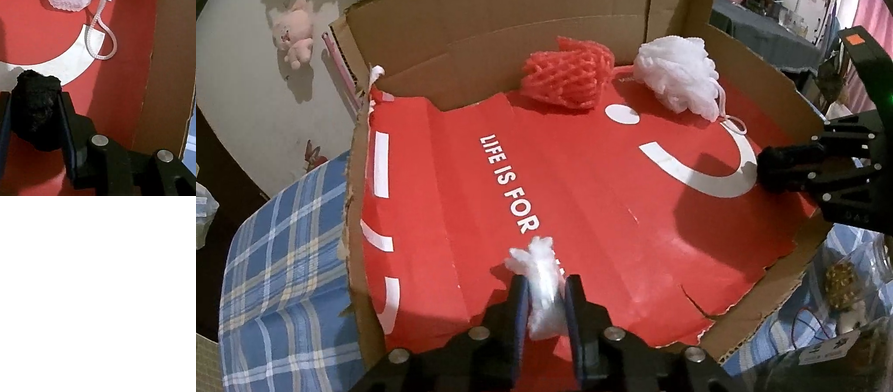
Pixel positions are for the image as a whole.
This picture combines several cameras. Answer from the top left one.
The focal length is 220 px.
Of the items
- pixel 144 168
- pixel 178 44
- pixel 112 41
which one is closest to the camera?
pixel 144 168

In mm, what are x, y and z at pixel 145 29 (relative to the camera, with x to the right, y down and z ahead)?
(38, -50, 161)

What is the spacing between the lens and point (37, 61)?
145 mm

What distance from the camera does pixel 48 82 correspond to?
0.386ft

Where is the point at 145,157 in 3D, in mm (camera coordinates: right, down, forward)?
(20, 25, 86)

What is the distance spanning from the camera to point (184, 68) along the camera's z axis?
0.369 feet

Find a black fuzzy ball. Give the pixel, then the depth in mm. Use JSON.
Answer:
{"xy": [36, 111], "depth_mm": 109}

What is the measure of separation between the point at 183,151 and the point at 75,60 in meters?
0.100

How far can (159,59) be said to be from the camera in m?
0.138

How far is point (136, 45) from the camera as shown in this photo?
0.529 ft

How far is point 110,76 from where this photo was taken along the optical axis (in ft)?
0.533

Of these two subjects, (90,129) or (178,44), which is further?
(178,44)

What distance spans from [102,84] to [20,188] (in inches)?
3.61

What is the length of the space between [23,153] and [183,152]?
9.3 centimetres

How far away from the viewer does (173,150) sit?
9.8 centimetres

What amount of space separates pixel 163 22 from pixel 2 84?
0.392 ft

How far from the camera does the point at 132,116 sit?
0.140 m

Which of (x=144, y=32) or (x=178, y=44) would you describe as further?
(x=144, y=32)
